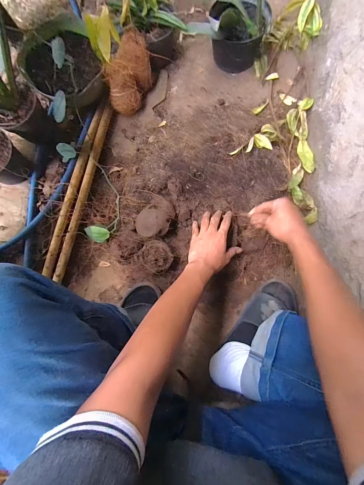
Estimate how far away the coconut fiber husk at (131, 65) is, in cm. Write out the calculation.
Opposite edges: (123, 32), (135, 112)
Actual span ≈ 20.8 cm
Span in the image = √((135 - 123)² + (112 - 32)²) = 81 px
Focal length ≈ 240 px
Depth = focal length · actual span / span in the image = 240 · 20.8 / 81 = 61.6 cm
